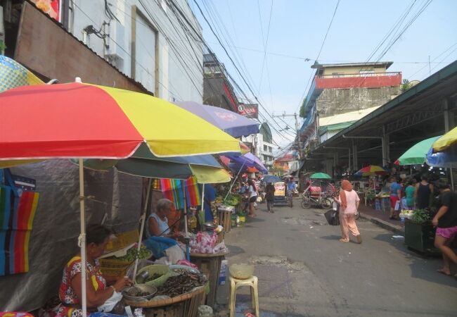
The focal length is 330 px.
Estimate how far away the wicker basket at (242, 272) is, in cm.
420.7
